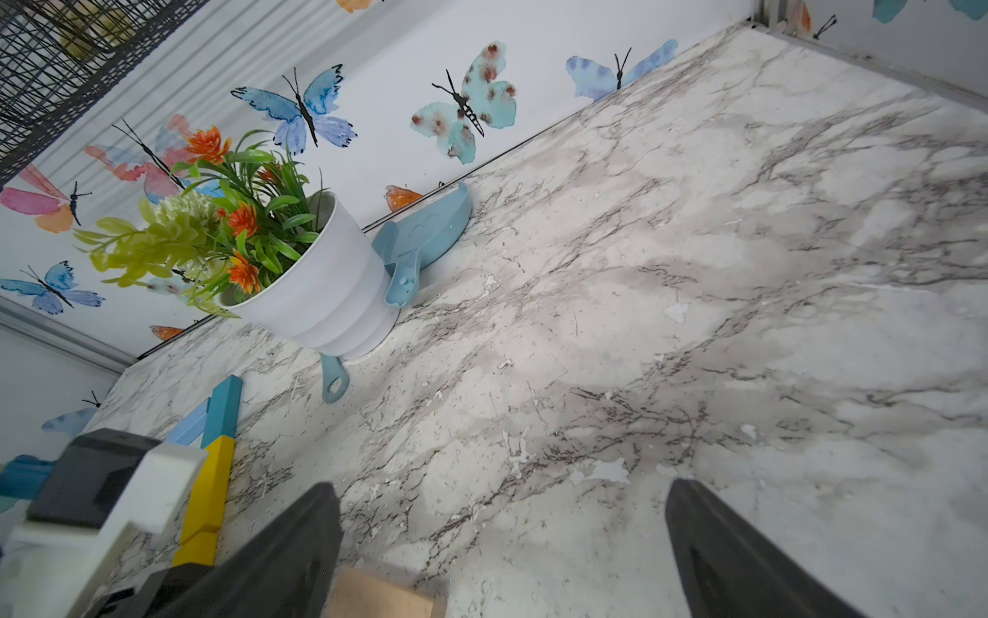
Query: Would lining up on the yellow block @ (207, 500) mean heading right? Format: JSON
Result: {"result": false}
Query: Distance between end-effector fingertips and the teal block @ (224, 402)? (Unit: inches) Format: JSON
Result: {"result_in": 17.2}
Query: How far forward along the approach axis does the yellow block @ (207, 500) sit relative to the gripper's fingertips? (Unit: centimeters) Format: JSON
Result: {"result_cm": 14.1}
